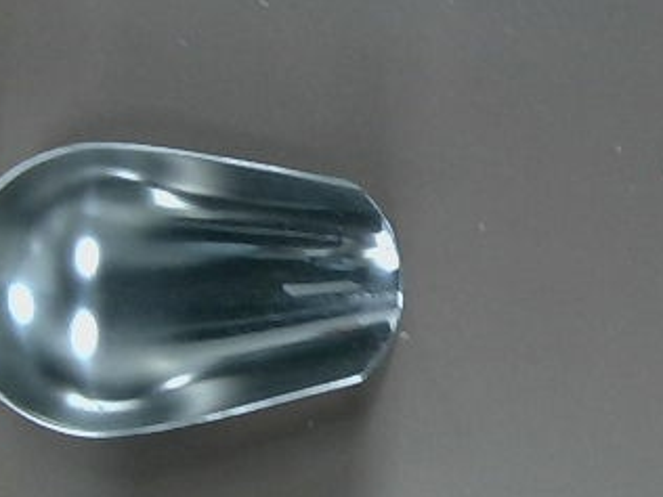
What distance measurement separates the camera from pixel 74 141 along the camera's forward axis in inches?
15.05

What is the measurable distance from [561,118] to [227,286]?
0.446 ft

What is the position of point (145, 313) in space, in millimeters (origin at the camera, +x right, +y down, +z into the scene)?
(-65, 23, 354)

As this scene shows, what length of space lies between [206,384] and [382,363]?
6.4 centimetres

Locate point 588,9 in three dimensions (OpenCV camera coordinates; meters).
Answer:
(0.094, -0.088, 0.350)

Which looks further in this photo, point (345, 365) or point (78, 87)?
point (78, 87)

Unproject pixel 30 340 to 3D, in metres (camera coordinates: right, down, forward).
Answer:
(-0.104, 0.032, 0.350)

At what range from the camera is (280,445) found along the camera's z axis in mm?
366

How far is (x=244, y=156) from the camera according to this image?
0.37 m

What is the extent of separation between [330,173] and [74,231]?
0.09 metres

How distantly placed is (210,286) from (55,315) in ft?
0.18

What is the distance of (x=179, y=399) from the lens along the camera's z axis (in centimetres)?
34.7

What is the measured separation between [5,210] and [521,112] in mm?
183

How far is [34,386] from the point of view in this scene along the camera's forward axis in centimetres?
34.4

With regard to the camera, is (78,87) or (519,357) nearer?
(519,357)

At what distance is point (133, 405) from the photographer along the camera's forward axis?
346 mm

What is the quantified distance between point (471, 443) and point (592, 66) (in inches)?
5.75

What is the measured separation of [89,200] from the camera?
34.8cm

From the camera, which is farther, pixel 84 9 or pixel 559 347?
pixel 84 9

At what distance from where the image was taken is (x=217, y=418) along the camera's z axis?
14.56 inches

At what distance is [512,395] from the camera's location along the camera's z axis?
1.154ft
